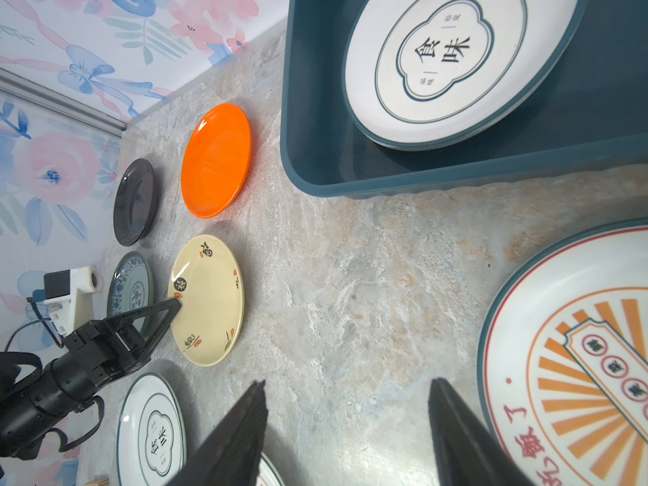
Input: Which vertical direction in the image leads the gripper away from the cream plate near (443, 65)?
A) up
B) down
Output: B
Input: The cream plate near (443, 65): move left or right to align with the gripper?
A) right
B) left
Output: B
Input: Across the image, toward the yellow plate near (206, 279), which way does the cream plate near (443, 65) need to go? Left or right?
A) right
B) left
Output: B
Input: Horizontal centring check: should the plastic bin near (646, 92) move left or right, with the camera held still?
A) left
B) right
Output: A
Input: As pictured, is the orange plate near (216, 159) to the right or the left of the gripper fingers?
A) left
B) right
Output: A
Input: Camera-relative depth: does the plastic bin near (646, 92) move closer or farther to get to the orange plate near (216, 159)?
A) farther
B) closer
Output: A
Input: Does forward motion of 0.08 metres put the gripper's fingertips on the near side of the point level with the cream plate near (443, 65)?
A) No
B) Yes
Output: B
